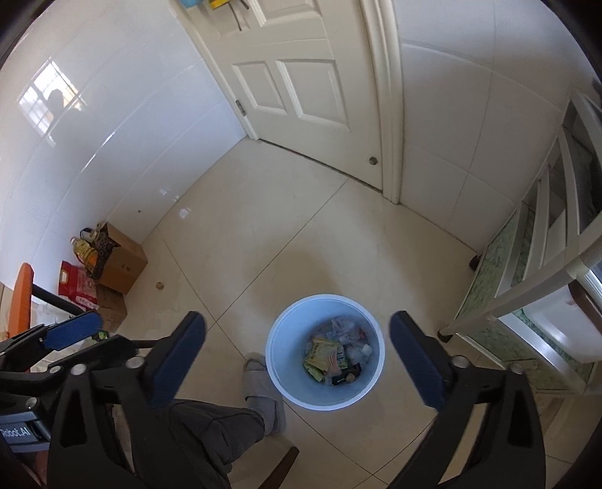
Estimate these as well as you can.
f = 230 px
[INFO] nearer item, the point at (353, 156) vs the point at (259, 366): point at (259, 366)
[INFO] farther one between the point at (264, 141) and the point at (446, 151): point at (264, 141)
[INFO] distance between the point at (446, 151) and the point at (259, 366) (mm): 768
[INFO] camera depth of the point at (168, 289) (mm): 902
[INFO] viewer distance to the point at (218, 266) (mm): 877
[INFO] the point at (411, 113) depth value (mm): 424
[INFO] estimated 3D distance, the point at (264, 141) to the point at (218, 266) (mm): 725
